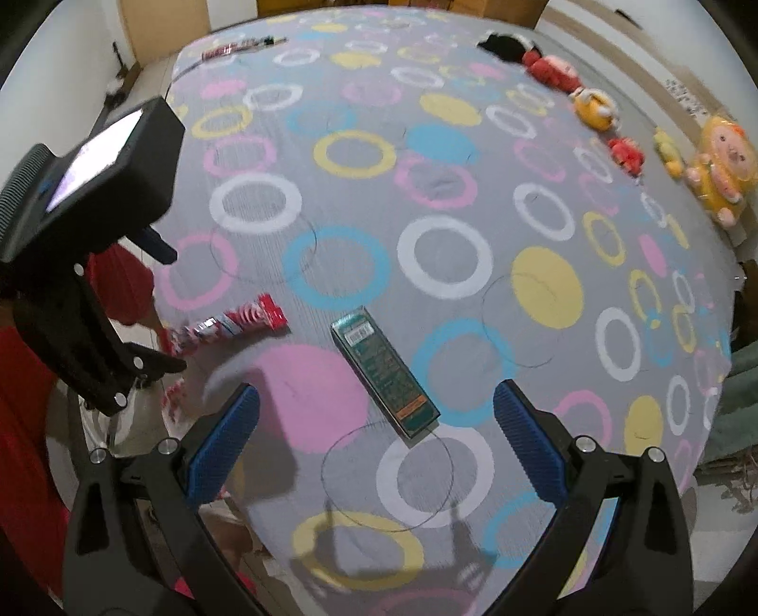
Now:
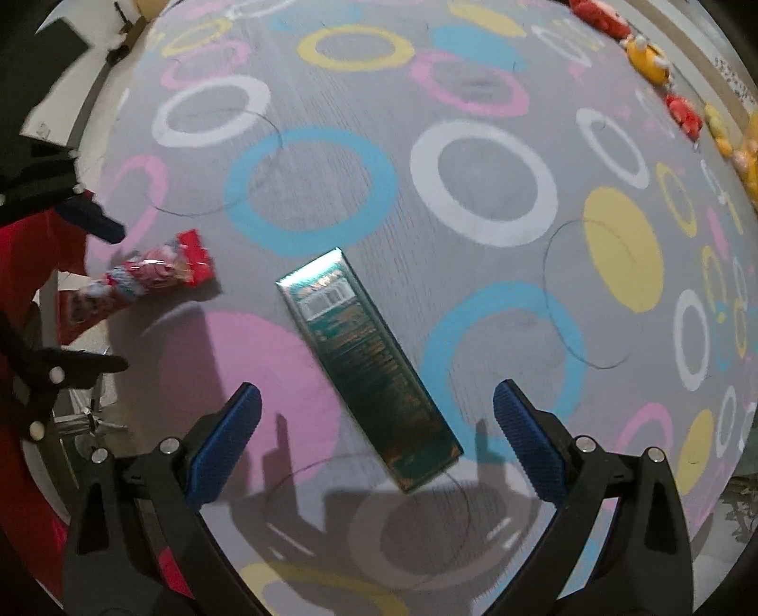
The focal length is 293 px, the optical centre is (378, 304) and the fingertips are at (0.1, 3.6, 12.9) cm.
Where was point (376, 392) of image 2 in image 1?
[388, 382]
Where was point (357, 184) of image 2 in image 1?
[366, 266]
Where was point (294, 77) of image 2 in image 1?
[315, 181]
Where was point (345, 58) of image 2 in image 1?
[349, 166]
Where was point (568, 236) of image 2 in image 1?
[499, 287]
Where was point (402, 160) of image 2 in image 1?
[392, 249]
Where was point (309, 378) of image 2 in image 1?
[349, 379]
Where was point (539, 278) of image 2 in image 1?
[479, 315]
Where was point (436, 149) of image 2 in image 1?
[413, 240]
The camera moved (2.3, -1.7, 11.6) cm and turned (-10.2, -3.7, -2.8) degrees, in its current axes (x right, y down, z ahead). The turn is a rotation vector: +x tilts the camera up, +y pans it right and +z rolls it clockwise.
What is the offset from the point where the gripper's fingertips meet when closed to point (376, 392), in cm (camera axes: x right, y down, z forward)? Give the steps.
Match in image 1: (388, 382)
Lens distortion: small
Without the rotation = (388, 382) rotated by (10.2, 3.7, 2.8) degrees = (404, 329)
Shift in y = 329 - 392 = -63 px
Pixels from centre = 329 - 304 = 25 px
Depth = (focal length × move down - pixels from centre × move ahead) / shift = (293 × (-1.7) - 25 × 11.6) / (-63) = (-498.1 - 290) / (-63) = -788.1 / (-63) = 12.5 cm
Right of the camera = (x - centre x) × depth / focal length = (376 - 378) × 12.5 / 293 = -0.1 cm
Down from the camera = (y - centre y) × depth / focal length = (392 - 304) × 12.5 / 293 = 3.8 cm
Offset = (right, down, depth) - fingertips = (-0.1, 3.8, 12.5) - (0.1, 3.6, 12.9) = (-0.2, 0.2, -0.4) cm
Would the fingertips close on that exact spot? yes
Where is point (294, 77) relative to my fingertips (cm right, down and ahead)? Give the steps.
Match in image 1: (315, 181)
Lens distortion: too large to triangulate
Depth by eye ≈ 17.7 cm
Right of the camera ≈ -6.9 cm
Down from the camera ≈ -18.6 cm
Offset = (right, down, depth) - fingertips = (-6.9, -18.6, 17.7) - (0.1, 3.6, 12.9) = (-7.0, -22.2, 4.8) cm
Would the fingertips close on that exact spot? no
